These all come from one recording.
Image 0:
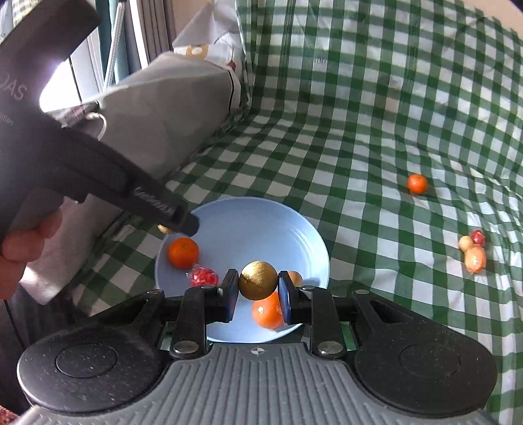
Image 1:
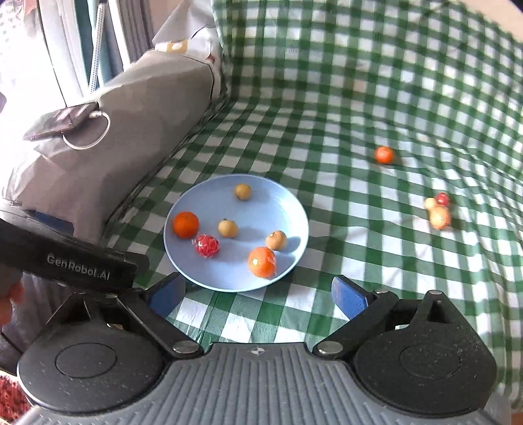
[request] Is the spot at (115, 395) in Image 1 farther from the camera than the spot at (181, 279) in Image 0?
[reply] no
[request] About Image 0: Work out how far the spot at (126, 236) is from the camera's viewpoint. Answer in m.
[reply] 0.306 m
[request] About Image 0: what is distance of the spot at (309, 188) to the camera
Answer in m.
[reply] 0.379 m
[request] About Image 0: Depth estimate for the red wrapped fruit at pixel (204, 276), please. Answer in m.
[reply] 0.245 m
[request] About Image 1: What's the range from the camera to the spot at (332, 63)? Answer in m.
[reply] 0.493 m
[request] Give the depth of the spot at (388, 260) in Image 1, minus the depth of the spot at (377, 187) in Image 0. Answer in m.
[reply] -0.066 m
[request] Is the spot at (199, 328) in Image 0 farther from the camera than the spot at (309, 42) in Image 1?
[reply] no
